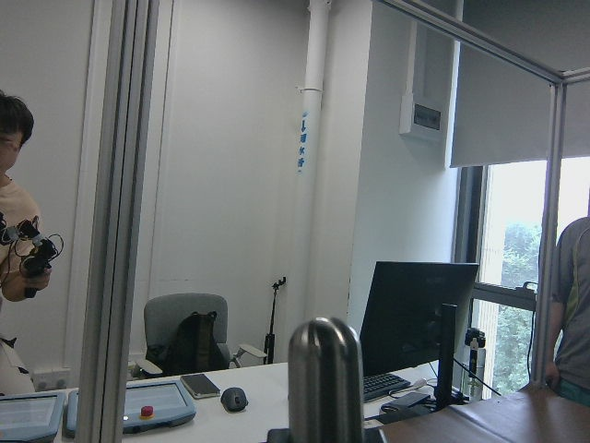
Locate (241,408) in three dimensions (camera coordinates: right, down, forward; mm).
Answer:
(-149, 512, 1192)

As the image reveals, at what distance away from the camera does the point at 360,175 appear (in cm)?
247.6

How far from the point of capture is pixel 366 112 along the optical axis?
2477mm

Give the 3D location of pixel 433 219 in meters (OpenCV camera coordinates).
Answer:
(0.919, -0.032, 2.853)

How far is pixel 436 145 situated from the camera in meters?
2.827

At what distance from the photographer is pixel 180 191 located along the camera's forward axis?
8.639 feet

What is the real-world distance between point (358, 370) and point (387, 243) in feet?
8.380

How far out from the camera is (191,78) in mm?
2619

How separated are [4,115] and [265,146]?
5.644ft

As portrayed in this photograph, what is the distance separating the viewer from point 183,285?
2680 mm

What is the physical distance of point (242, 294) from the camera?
2.904m

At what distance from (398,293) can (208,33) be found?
2.186 metres

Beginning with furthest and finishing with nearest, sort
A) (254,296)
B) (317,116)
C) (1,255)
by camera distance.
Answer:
(254,296) → (317,116) → (1,255)

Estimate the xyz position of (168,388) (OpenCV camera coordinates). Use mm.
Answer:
(-365, 470, 1229)

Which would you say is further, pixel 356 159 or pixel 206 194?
pixel 206 194

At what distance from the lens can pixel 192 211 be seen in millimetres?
2681

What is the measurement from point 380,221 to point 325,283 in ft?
1.652

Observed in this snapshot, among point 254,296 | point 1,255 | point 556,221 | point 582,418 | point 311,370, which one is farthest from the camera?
point 254,296

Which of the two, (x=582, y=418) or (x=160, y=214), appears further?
(x=160, y=214)

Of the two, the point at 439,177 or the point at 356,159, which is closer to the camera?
the point at 356,159

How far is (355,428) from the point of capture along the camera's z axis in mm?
127

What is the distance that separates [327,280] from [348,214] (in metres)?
0.429

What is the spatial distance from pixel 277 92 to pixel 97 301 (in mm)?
2547
